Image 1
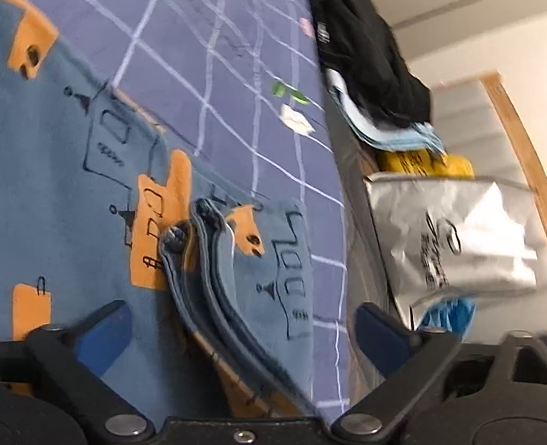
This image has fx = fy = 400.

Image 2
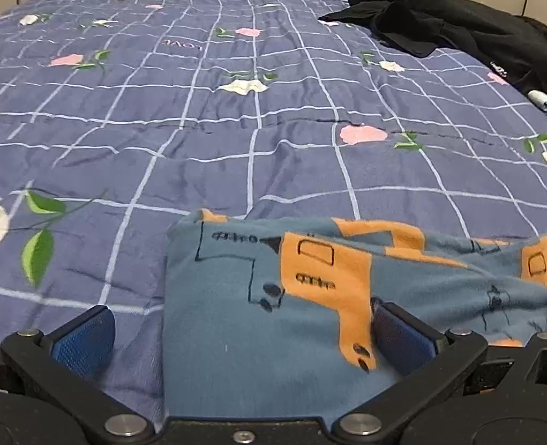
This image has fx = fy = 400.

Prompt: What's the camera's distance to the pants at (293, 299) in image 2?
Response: 13.5 cm

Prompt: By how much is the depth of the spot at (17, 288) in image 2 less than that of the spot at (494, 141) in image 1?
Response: 124.2 cm

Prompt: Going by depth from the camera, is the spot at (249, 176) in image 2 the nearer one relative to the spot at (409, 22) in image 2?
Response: Yes

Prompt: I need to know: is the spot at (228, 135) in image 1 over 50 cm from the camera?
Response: No

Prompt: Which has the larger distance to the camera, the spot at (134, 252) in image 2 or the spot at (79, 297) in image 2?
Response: The spot at (134, 252) in image 2

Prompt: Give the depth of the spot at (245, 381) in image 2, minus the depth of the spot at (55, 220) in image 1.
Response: -2.1 cm

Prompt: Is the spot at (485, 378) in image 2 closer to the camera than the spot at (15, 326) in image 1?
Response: Yes

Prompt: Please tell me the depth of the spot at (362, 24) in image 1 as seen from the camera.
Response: 78.0 cm

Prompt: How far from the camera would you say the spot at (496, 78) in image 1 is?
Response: 152.6 cm

